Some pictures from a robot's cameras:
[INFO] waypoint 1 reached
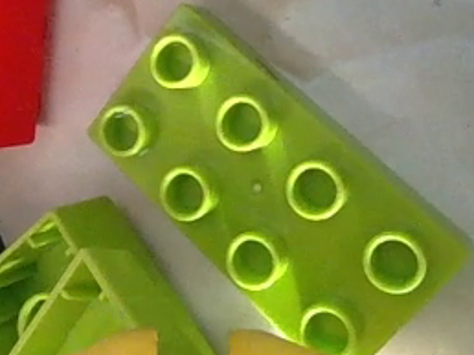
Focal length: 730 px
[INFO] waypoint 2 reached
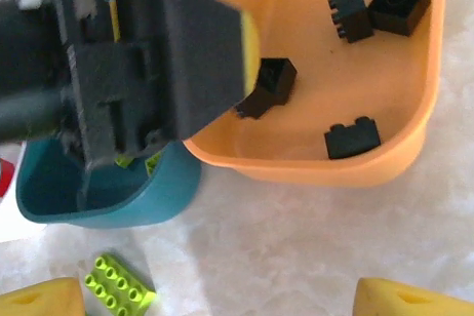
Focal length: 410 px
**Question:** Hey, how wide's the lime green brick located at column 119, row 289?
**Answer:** Approximately 0.035m.

